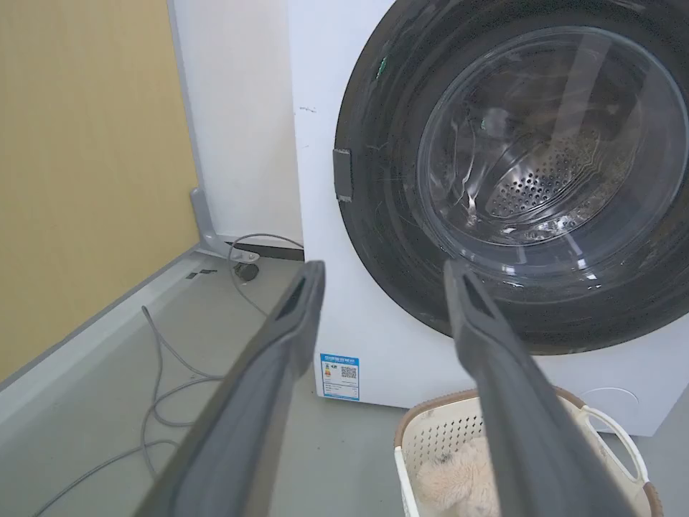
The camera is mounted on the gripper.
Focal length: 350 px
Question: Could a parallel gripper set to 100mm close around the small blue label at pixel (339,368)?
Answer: yes

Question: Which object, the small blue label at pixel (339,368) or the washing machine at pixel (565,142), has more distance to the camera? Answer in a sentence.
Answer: The small blue label is deeper.

